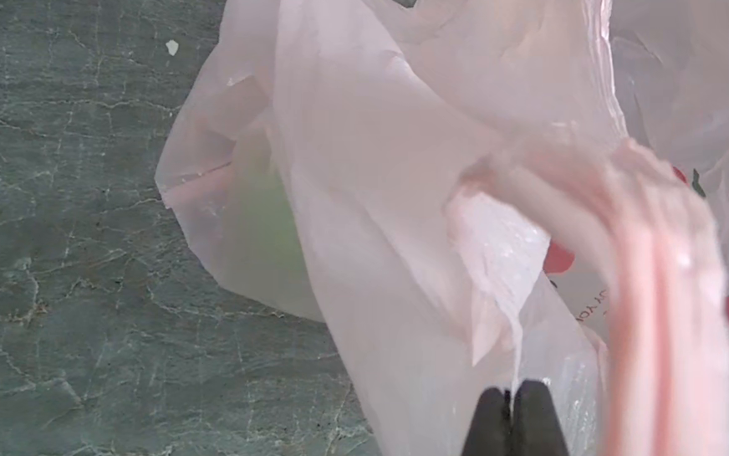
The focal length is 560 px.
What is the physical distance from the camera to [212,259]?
1.026ft

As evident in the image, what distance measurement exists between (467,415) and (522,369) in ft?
0.048

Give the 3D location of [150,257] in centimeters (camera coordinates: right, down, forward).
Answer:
(-9.8, 0.9, 31.7)

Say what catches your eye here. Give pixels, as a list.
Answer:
- plastic bag (451, 149)

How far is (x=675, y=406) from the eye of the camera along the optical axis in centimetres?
6.7

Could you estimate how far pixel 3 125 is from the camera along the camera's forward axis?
0.327 metres

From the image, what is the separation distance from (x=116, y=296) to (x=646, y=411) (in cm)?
27.9

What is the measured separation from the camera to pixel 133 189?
32.8 centimetres

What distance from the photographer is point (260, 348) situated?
0.310m

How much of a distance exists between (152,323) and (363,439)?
0.110 metres

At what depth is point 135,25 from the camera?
1.195 feet

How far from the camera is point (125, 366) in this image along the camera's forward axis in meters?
0.298

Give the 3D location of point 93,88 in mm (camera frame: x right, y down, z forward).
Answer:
(-141, -74, 344)

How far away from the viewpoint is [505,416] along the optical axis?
89mm
